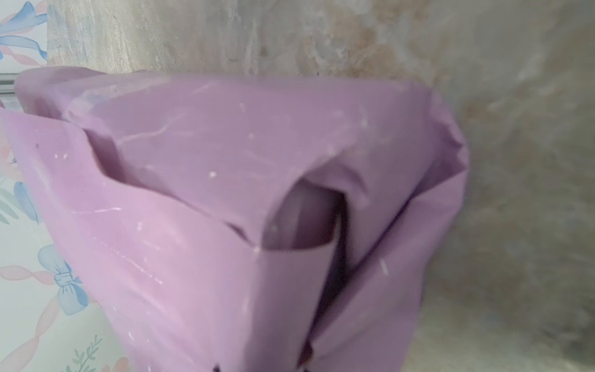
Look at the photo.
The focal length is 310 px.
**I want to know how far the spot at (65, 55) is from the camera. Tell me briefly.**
428 millimeters.

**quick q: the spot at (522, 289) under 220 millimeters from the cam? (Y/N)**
Y.

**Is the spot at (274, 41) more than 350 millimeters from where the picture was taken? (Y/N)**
N.

